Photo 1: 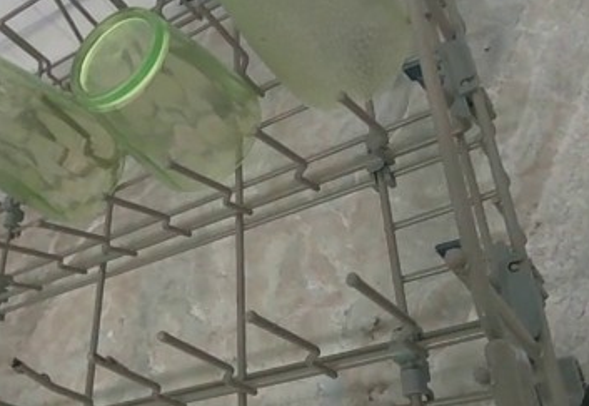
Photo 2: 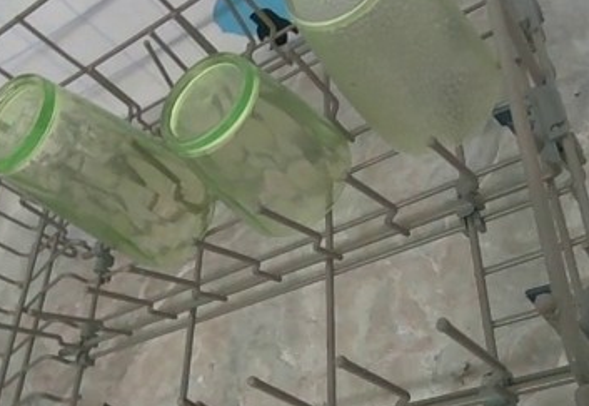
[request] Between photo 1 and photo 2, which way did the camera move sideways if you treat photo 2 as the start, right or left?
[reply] right
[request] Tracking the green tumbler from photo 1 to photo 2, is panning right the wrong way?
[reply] no
